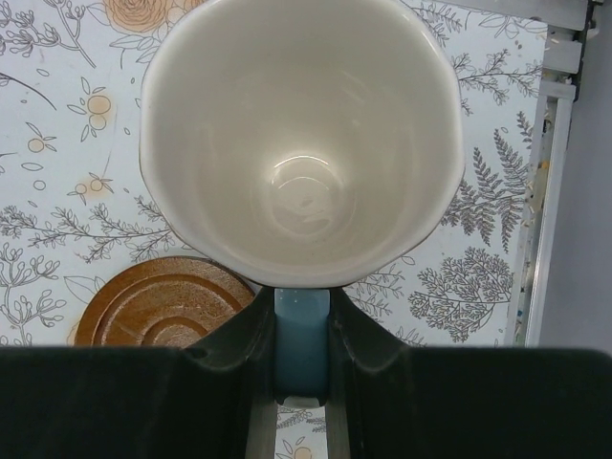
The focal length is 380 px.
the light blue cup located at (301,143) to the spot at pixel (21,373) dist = 11 cm
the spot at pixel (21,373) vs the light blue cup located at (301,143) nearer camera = The spot at pixel (21,373)
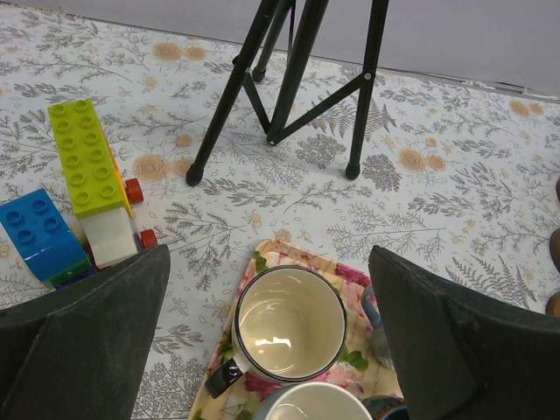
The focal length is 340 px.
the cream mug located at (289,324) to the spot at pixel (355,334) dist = 7 cm
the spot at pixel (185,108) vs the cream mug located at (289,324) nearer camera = The cream mug located at (289,324)
